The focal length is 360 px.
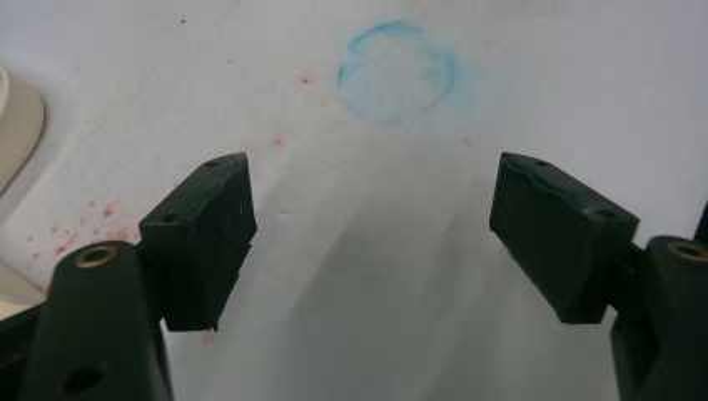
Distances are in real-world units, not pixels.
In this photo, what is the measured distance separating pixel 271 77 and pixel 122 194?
79mm

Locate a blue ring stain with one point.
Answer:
(396, 76)

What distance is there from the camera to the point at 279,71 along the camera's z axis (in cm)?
15.3

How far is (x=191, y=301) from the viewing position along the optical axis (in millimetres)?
78

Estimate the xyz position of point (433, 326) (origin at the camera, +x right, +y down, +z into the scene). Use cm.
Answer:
(2.3, 3.7, 10.5)

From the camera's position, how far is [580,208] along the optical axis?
0.072 m

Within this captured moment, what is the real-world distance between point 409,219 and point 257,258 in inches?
2.11

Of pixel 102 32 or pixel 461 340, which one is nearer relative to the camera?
pixel 461 340

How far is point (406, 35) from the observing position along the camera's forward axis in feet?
0.473

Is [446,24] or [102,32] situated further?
[102,32]

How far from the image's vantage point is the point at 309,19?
0.160 metres

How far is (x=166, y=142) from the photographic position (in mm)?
153

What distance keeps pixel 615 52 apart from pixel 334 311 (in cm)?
12.7

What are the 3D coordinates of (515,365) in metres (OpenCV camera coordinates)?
(0.044, 0.045, 0.097)

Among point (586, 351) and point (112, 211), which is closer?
point (586, 351)

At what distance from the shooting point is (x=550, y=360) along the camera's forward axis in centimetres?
9.5

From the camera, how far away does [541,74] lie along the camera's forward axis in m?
0.125

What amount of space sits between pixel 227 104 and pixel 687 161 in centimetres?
16.1
